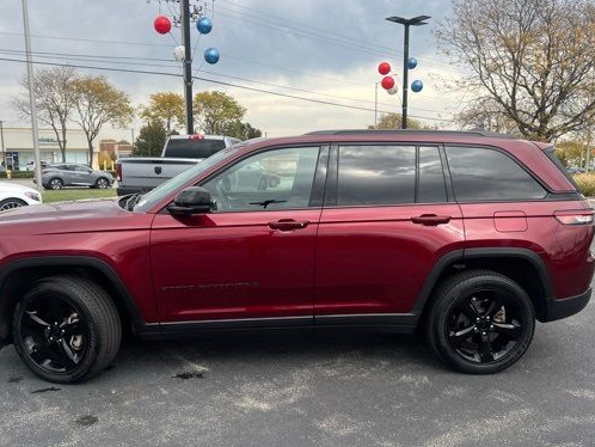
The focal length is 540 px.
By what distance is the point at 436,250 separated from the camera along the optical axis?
377 centimetres

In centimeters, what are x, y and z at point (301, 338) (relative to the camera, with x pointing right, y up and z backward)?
(4, -100, -465)

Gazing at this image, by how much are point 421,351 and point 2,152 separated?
8293 cm

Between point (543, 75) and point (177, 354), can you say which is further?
point (543, 75)

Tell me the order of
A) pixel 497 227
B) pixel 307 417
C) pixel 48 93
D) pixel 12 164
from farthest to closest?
pixel 12 164 → pixel 48 93 → pixel 497 227 → pixel 307 417

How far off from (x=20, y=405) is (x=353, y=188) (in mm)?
2637

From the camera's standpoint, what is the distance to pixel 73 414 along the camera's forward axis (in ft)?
10.7

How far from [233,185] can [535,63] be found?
24.3 meters

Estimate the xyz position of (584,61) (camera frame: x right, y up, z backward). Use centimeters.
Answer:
(1260, 709, -2420)

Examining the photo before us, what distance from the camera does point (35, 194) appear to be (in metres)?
11.0

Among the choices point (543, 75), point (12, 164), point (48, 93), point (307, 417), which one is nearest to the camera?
point (307, 417)

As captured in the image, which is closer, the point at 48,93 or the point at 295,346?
the point at 295,346

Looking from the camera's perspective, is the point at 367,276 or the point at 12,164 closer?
the point at 367,276

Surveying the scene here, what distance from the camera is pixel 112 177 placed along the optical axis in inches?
1484

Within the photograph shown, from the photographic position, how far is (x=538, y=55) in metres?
24.3

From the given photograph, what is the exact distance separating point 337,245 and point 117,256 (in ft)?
4.88

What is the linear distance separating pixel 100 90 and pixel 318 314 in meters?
51.8

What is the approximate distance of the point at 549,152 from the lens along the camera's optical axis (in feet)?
13.8

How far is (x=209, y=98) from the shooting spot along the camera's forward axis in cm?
6079

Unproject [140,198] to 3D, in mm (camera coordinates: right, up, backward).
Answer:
(-1230, 191, -4167)

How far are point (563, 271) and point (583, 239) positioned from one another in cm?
28

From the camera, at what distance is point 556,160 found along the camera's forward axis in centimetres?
418

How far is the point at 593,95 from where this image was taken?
81.7 ft
